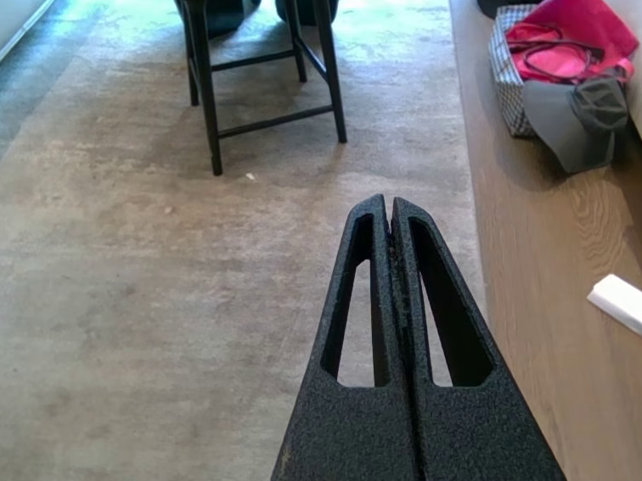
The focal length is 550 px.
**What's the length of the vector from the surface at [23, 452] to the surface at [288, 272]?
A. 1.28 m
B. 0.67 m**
B

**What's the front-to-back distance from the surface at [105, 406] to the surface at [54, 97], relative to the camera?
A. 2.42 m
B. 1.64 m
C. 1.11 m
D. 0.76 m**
D

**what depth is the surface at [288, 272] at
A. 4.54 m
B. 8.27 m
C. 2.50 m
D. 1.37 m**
D

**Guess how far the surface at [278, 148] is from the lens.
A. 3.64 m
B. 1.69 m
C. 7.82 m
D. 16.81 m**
B

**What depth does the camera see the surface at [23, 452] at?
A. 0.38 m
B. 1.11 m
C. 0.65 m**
B

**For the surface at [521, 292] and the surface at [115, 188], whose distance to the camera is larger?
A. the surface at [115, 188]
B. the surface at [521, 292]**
A

